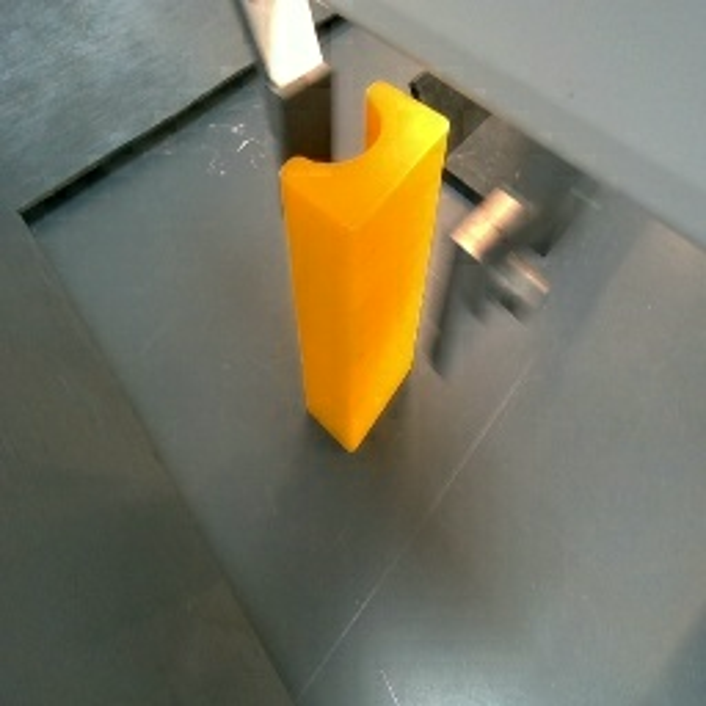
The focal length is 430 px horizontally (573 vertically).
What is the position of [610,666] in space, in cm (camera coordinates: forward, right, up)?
(15.7, 9.7, -8.5)

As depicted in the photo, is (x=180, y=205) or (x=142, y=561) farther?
(x=180, y=205)

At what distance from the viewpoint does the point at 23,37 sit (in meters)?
0.248

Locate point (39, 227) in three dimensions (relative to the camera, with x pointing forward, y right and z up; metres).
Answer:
(0.256, -0.182, 0.058)

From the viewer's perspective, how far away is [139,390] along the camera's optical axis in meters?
0.207

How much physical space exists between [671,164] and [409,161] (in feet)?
0.237

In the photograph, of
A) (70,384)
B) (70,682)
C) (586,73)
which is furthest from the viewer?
(70,384)

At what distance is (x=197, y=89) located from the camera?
0.295 meters

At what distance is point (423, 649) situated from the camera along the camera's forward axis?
15.9cm

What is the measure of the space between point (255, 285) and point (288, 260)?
2.2cm

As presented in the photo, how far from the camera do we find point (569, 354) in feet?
0.708

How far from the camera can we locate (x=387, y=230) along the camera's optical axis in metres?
0.125

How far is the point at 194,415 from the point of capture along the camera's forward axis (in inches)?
7.92

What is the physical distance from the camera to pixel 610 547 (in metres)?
0.175

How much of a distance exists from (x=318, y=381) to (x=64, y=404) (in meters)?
0.101

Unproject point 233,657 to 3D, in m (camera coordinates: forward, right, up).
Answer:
(0.141, -0.037, -0.075)

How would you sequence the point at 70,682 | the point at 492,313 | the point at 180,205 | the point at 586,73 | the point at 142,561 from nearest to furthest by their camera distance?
1. the point at 586,73
2. the point at 70,682
3. the point at 142,561
4. the point at 492,313
5. the point at 180,205

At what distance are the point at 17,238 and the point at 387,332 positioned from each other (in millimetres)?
206

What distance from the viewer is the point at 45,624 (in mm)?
114

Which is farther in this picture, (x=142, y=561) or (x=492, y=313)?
(x=492, y=313)

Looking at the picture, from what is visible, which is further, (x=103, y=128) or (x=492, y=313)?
(x=103, y=128)

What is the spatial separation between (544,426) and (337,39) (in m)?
0.281

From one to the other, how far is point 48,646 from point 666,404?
251 millimetres
